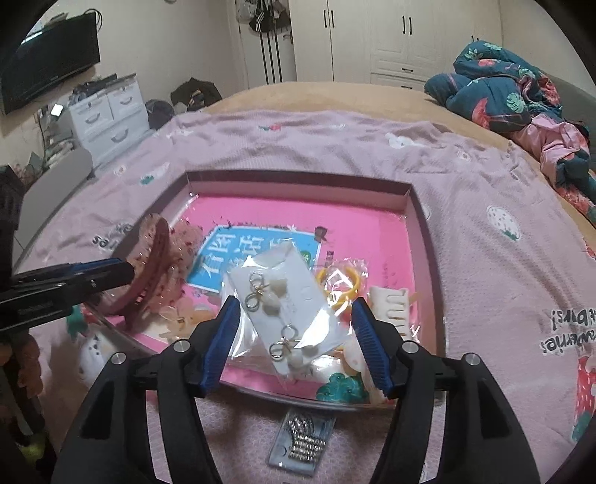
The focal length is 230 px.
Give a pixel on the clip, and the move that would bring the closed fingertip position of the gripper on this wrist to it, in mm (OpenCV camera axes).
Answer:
(149, 267), offset (-136, -15, 51)

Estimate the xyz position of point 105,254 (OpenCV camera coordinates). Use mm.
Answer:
(-266, 13, 239)

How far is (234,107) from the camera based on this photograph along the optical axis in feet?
2.543

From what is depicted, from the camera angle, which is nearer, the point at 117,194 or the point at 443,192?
the point at 443,192

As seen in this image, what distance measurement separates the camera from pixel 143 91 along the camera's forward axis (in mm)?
1279

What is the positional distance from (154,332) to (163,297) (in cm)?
3.5

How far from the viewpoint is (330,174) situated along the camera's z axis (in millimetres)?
254

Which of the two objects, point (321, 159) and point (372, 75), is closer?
point (321, 159)

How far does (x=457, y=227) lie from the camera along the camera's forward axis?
213mm

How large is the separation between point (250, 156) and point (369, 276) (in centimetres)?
27.5

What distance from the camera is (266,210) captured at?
26.9cm

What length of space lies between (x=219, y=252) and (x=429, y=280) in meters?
0.198

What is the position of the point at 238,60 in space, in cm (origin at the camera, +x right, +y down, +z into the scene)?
(-79.9, -256.1, 233.7)

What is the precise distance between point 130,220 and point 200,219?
0.126m

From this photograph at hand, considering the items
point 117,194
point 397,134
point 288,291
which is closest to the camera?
point 288,291

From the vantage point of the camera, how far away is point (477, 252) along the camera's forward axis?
18.7 cm

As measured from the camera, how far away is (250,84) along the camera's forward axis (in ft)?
8.674

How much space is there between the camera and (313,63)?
73.21 inches
